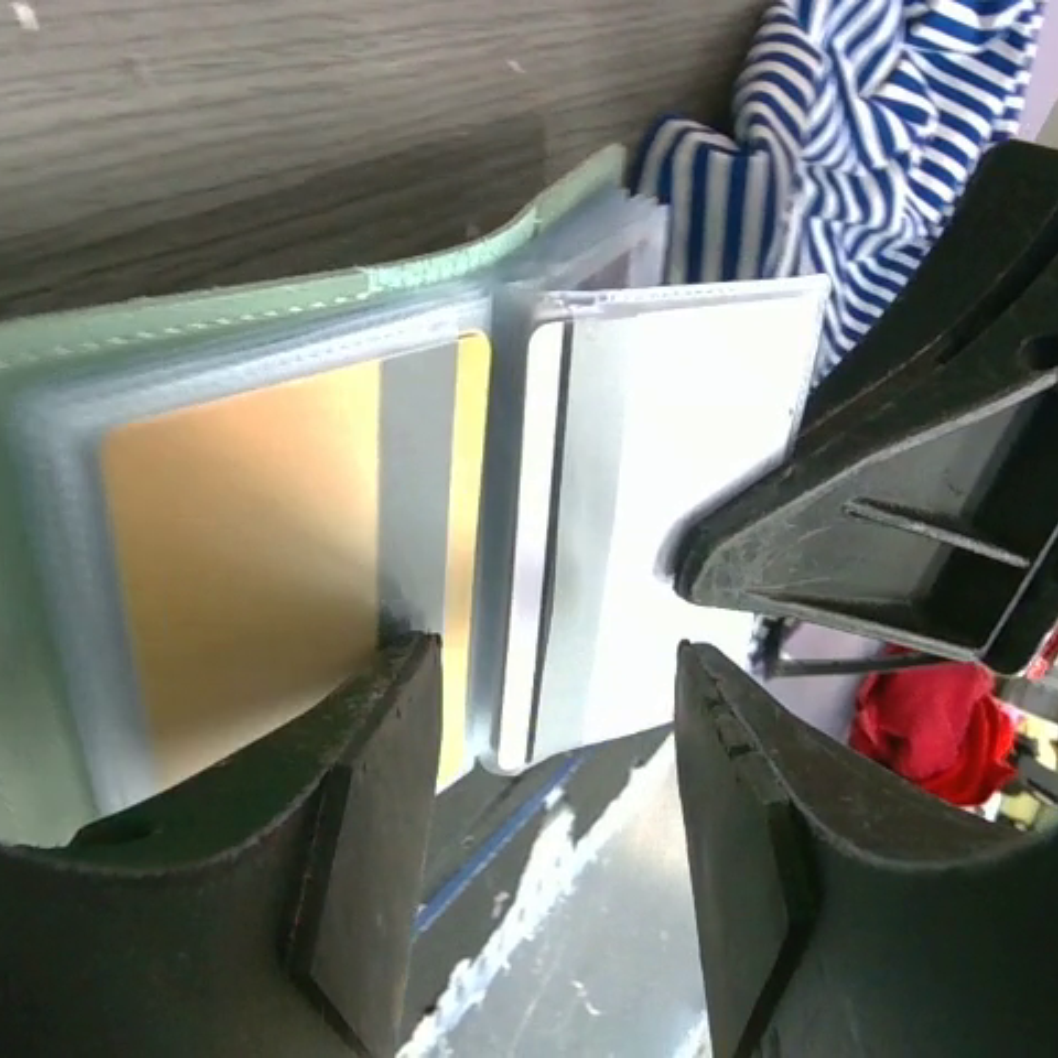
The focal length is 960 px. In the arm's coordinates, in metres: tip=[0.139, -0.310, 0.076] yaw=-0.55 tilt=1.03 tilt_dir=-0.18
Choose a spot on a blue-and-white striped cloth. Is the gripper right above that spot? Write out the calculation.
Blue-and-white striped cloth: pixel (882, 82)
Going straight down, the gripper lands at: (490, 623)
Offset right in the image: about 0.234 m
Offset up in the image: about 0.058 m
Image right, in the arm's axes = (cos(yaw), sin(yaw)) = (cos(-0.55), sin(-0.55)) = (0.853, -0.523)
Image up, in the arm's axes = (-sin(yaw), cos(yaw)) = (0.523, 0.853)
Move = offset right * image right + offset up * image up = 0.234 * (0.853, -0.523) + 0.058 * (0.523, 0.853) = (0.230, -0.073) m
Target = tip + move = (0.139, -0.310) + (0.230, -0.073) = (0.369, -0.383) m
Length of the move = sqrt(0.230^2 + (-0.073)^2) = 0.241 m
Lined up (within 0.02 m)? 0.241 >= 0.02, so no
